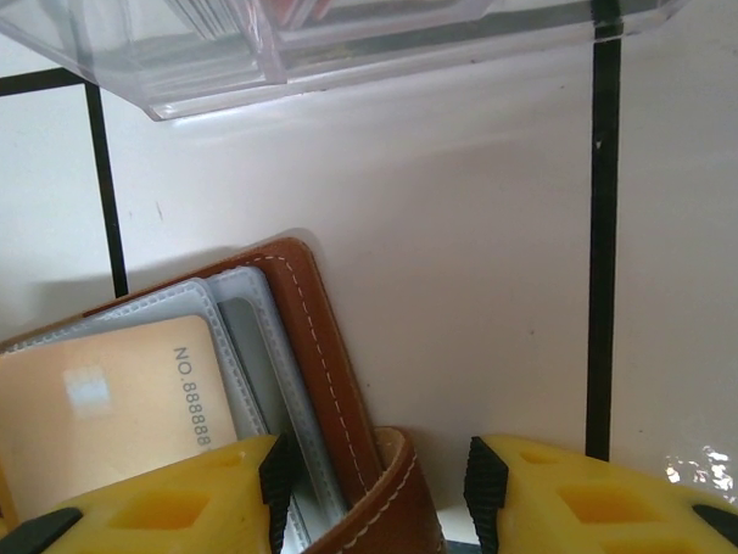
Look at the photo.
Find the distance between the spot at pixel (497,61) and the camera. Answer: 0.078 m
How far away from the viewer does the spot at pixel (564,77) sit? Answer: 0.075 m
Give me the direct distance from the spot at pixel (564,77) to the spot at pixel (468,22). Answer: 0.018 m
If you measured straight from the spot at pixel (89,379) to the spot at pixel (218,308) with a ruler, what would you get? Answer: 0.032 m
